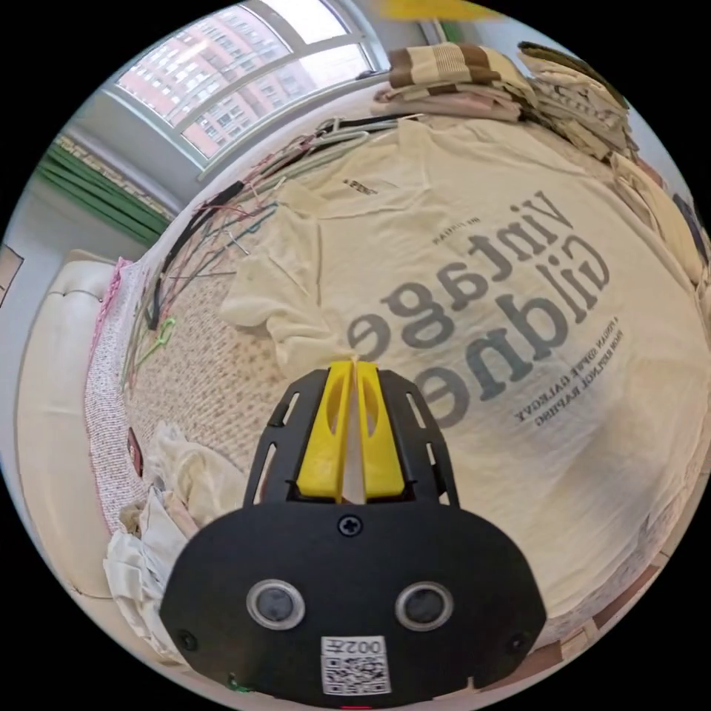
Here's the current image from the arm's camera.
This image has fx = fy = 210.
Q: What's the distance to point (210, 452) from the camera position?
A: Somewhere near 21.6 cm.
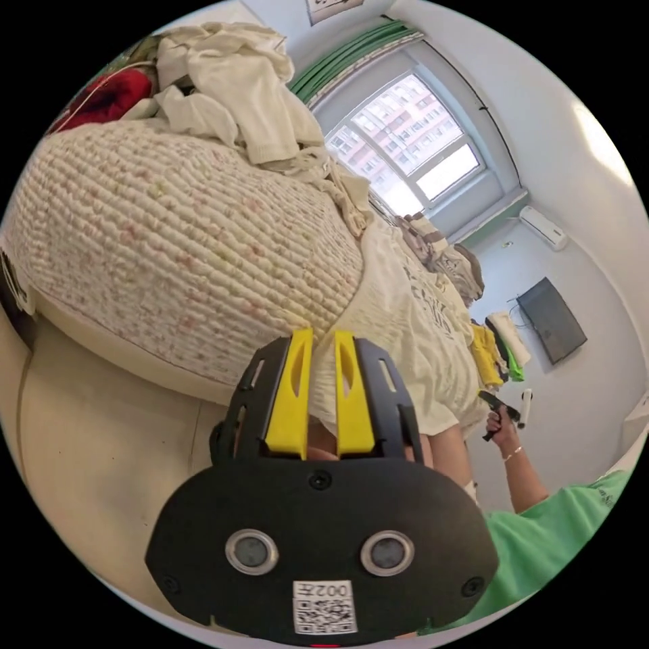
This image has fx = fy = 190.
Q: What's the distance to point (462, 296) from the camera position?
A: Somewhere near 111.4 cm.
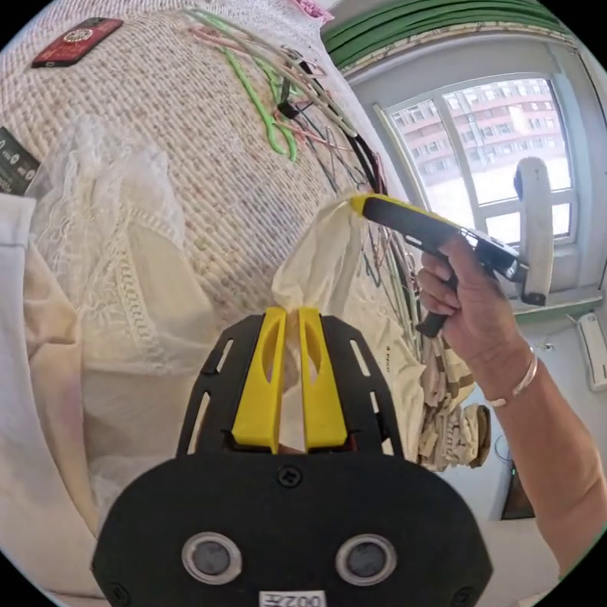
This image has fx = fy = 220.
Q: What's the distance to point (415, 451) from the camera position?
A: Somewhere near 70.4 cm.
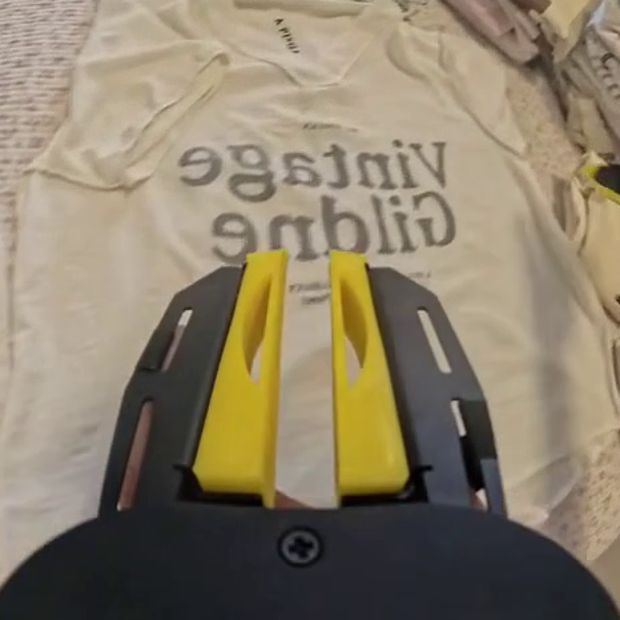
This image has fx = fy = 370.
Q: What's the distance to point (300, 29) from the camera position?
A: Somewhere near 42.7 cm.
